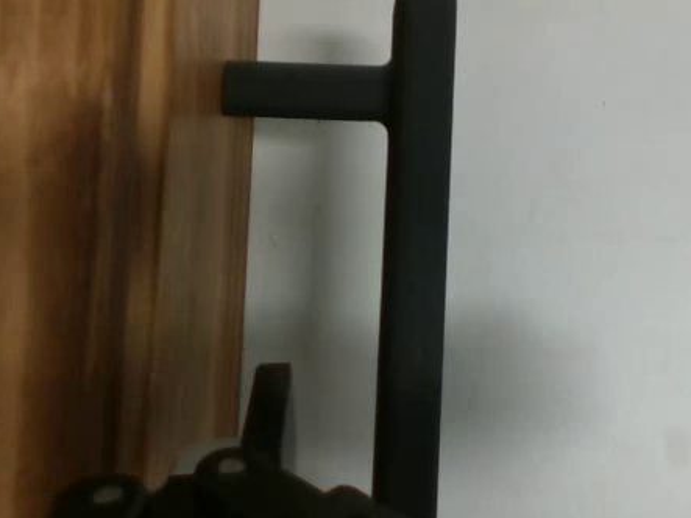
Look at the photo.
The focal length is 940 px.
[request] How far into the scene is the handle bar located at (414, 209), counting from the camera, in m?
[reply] I'd estimate 0.213 m.
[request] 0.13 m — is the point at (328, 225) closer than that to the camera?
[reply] no
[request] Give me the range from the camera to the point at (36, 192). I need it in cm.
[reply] Somewhere near 15.1 cm.
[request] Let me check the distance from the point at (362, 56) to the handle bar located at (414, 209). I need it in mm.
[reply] That's roughly 83 mm.
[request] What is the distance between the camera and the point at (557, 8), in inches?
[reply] Roughly 11.0 in.
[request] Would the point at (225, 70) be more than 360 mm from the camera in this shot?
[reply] no
